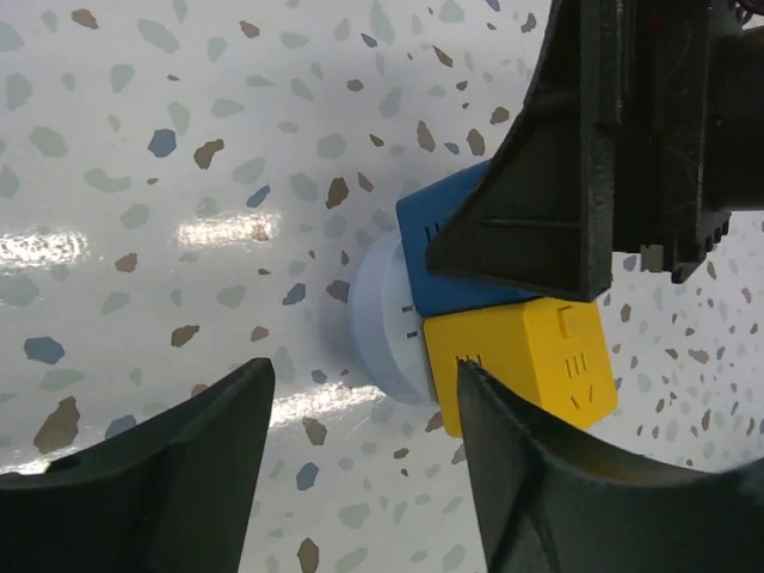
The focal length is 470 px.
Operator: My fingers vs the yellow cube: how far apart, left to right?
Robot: right: 6.9 cm
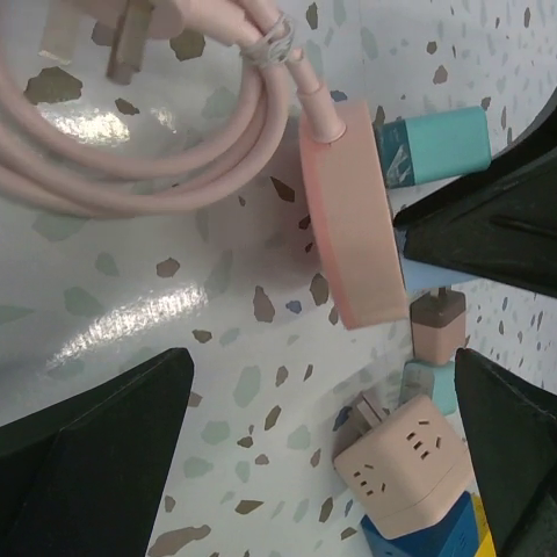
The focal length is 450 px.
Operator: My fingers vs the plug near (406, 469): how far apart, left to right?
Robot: right: 4.1 cm
